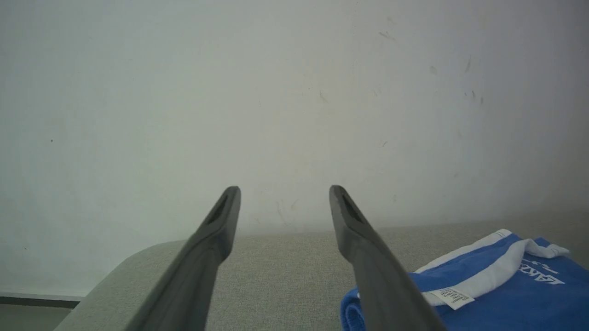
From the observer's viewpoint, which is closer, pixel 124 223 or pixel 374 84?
pixel 374 84

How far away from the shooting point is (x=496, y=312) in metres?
0.202

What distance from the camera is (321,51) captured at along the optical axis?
0.388 metres

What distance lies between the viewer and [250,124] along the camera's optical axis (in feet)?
1.489

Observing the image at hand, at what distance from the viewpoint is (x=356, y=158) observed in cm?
47.2

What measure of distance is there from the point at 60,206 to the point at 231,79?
593mm

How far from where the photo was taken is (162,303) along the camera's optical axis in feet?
0.178

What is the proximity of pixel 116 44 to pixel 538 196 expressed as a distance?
931 millimetres

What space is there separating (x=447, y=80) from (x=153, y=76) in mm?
543

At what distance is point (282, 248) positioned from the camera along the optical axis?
14.62 inches

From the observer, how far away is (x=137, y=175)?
52.1 cm

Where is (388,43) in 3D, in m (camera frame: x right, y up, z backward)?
(0.163, 0.198, -0.376)

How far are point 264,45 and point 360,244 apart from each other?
397 millimetres

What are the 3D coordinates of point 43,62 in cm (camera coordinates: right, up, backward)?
(-49.2, 19.5, -41.5)

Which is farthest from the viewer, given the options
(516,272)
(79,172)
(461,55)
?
(79,172)

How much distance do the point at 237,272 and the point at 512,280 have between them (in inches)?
13.34

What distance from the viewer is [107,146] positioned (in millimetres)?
490

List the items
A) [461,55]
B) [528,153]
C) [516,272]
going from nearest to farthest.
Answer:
[516,272] < [461,55] < [528,153]

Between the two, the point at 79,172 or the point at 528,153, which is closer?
the point at 528,153

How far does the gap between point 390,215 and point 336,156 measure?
0.662ft

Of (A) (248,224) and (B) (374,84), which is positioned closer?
(B) (374,84)

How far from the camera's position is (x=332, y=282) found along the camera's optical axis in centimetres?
28.6

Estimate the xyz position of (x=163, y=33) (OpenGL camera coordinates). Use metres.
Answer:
(-0.228, 0.224, -0.389)
